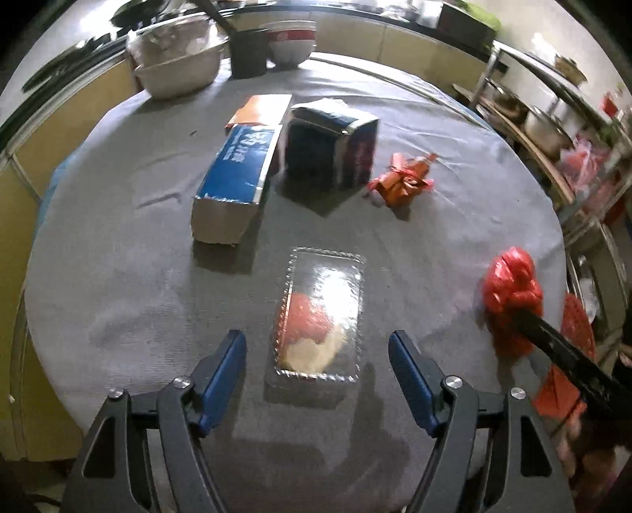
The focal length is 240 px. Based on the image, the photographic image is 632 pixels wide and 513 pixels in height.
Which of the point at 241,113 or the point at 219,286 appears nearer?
the point at 219,286

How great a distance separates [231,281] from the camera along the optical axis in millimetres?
157

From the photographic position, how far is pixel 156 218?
17.5 cm

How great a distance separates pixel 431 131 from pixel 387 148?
0.121 metres

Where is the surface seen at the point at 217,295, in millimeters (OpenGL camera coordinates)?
(-65, -16, -151)

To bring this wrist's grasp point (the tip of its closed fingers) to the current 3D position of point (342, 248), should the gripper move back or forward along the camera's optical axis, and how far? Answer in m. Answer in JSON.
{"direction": "forward", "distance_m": 0.046}

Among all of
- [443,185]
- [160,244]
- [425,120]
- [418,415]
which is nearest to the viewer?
[418,415]

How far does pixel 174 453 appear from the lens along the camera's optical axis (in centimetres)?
4.3

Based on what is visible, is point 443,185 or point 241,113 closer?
point 241,113

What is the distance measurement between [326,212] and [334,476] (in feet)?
0.622

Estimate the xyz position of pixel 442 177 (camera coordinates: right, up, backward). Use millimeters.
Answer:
(146, 107, -235)

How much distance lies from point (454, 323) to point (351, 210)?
122 mm

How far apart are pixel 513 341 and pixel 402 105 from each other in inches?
15.06

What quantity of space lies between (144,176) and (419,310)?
0.288 m

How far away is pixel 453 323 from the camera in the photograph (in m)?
0.157

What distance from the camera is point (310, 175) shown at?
0.197m

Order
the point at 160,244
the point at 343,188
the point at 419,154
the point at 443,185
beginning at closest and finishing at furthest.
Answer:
the point at 160,244 < the point at 343,188 < the point at 443,185 < the point at 419,154

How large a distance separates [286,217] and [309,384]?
12.2 cm

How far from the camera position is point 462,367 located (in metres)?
0.143

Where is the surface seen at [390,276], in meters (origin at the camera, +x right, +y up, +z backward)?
(0.055, -0.004, -0.170)

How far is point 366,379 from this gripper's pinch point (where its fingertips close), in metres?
0.046

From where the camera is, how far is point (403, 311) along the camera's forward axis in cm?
15.9

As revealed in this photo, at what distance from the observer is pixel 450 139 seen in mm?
288

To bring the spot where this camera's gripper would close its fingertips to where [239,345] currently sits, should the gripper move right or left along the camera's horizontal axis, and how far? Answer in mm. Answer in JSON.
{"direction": "left", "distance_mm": 36}

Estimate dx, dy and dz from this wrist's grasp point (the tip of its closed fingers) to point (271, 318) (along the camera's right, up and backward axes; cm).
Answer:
(-2.7, 0.5, -1.8)

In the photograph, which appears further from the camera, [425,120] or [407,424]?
[425,120]

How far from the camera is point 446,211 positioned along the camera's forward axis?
0.209 m
